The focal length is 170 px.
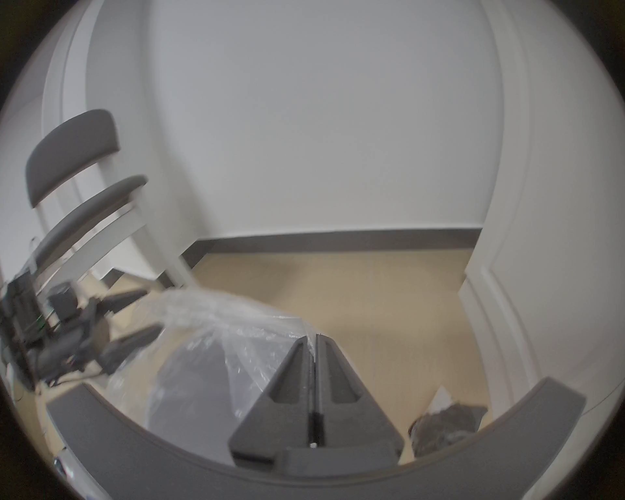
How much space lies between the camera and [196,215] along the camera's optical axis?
66.3 cm

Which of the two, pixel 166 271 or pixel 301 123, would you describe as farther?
pixel 166 271

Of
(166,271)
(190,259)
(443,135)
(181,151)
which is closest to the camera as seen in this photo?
(443,135)

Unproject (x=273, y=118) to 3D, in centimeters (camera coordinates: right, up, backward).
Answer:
(-11.1, 37.5, -39.4)

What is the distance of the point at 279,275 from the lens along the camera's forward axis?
0.59m

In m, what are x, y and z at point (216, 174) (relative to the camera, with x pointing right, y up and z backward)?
(-0.346, 0.275, -0.529)

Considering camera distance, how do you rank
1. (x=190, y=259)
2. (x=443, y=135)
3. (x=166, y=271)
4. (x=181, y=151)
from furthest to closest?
(x=190, y=259)
(x=166, y=271)
(x=181, y=151)
(x=443, y=135)

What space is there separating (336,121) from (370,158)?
139 millimetres

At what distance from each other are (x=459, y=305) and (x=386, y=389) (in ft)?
0.99

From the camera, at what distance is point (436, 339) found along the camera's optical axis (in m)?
0.31

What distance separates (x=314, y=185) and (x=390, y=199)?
0.785 ft

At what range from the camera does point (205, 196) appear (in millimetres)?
595

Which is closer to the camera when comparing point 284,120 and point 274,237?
point 284,120

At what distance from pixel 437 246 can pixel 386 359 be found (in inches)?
17.69

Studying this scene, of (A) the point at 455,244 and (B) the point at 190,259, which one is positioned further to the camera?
(B) the point at 190,259

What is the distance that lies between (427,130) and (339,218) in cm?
37.7

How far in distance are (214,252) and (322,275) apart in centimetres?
58.1

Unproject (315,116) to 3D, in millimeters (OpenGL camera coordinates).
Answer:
(10, 359, -377)

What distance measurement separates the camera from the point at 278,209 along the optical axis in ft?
1.89

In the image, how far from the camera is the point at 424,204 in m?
0.46

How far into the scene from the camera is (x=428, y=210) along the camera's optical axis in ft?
1.53

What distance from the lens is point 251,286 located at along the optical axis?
1.825 feet

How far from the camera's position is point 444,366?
0.830ft
